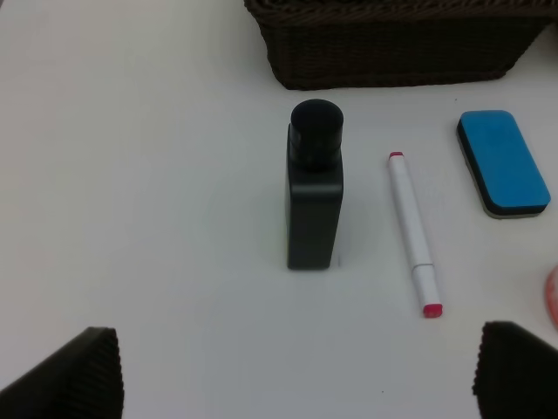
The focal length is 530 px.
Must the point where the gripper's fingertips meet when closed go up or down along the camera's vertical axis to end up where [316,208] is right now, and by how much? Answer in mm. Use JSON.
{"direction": "up", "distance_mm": 32}

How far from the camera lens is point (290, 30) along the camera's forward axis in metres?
0.455

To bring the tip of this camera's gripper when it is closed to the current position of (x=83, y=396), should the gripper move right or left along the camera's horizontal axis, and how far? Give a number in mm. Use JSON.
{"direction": "left", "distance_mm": 43}

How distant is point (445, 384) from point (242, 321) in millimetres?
148

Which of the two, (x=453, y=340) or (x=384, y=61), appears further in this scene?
(x=384, y=61)

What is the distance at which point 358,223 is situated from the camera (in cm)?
44.2

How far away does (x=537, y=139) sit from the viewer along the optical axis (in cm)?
50.0

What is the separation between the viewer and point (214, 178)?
465 millimetres

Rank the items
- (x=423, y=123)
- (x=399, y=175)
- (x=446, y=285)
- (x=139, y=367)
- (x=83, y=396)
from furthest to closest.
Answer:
(x=423, y=123) > (x=399, y=175) > (x=446, y=285) > (x=139, y=367) > (x=83, y=396)

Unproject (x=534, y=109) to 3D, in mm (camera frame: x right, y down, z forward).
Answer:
(245, -100, 523)

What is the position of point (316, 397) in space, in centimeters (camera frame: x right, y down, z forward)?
(2.2, 12.5, 35.9)

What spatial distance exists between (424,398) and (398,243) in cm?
12.2

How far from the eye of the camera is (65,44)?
56.2cm

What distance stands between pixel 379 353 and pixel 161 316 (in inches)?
6.29

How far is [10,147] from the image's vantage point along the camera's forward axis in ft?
1.566

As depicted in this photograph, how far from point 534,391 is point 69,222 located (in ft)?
1.317

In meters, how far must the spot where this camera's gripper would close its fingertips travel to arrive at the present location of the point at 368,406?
0.259

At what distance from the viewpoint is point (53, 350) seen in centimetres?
37.2

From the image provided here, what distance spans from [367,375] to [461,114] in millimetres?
282

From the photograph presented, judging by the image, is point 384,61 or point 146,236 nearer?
point 146,236

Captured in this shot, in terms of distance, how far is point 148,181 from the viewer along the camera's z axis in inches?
18.16

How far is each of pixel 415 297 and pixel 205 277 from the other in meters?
0.161

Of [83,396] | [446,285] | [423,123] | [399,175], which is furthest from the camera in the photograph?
[423,123]

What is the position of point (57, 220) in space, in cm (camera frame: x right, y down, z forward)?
(-18.4, 0.7, 43.4)

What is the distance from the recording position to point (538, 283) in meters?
0.415

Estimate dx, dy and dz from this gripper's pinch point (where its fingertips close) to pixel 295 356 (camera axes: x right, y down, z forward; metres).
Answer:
(0.004, 0.072, 0.251)

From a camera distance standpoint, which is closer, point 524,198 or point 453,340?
point 453,340
